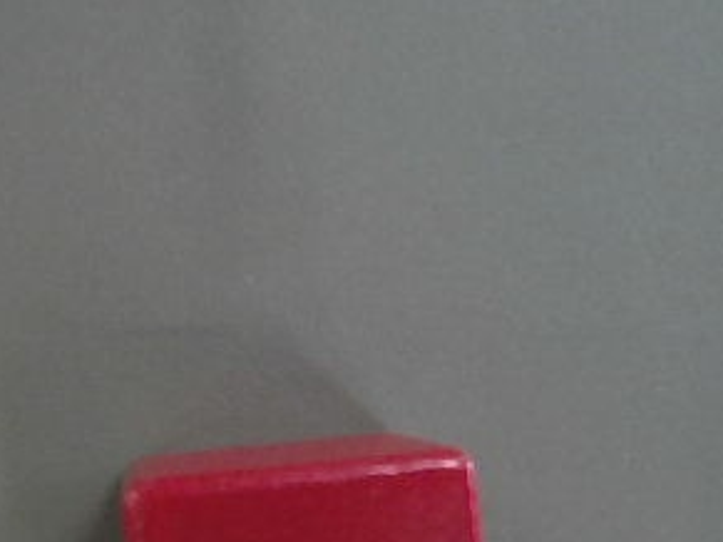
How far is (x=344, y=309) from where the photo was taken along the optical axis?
0.702 ft

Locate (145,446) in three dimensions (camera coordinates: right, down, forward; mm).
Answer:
(-39, 32, 205)

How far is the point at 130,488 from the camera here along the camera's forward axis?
0.16 metres

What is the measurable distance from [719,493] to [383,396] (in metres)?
0.07

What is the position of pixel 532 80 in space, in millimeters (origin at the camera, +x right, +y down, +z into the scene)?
(32, -36, 224)

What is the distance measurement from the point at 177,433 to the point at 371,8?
8.6 cm

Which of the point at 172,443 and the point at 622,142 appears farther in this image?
the point at 622,142

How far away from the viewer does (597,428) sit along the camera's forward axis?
22.1cm

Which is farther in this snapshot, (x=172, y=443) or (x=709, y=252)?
(x=709, y=252)

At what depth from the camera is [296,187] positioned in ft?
0.70

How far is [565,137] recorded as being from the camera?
0.23 meters

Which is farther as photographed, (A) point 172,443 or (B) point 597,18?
(B) point 597,18

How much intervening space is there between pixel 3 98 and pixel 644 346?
128 millimetres

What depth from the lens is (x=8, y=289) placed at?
20.3 cm

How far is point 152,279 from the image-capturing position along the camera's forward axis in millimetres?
208

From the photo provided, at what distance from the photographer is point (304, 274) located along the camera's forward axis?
8.39 inches

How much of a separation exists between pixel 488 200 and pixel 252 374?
5.5cm

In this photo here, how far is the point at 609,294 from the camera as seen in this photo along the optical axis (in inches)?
8.82

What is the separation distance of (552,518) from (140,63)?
11.4 centimetres

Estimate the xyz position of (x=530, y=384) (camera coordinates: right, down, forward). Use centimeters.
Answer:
(3.2, 2.1, 22.0)

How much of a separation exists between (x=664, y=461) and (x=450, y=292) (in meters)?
0.05
